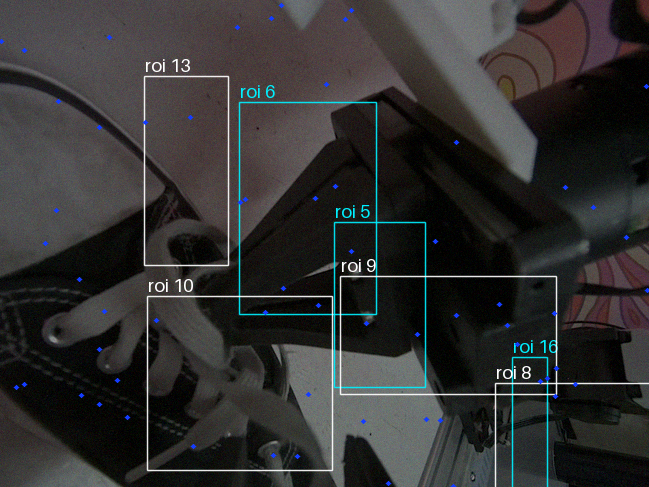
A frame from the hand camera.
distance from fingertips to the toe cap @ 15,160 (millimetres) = 108
